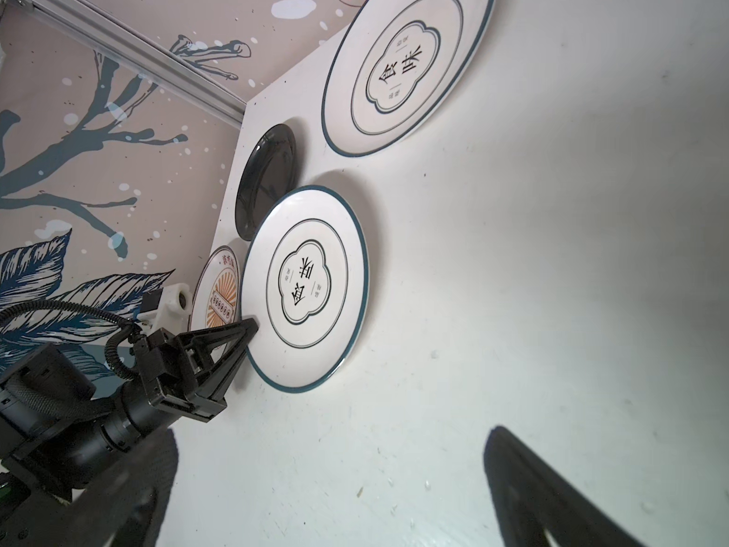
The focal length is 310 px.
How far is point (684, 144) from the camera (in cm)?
13.4
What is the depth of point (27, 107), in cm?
45.9
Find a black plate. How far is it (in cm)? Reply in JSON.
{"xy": [269, 173], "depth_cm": 42.0}
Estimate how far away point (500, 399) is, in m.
0.165
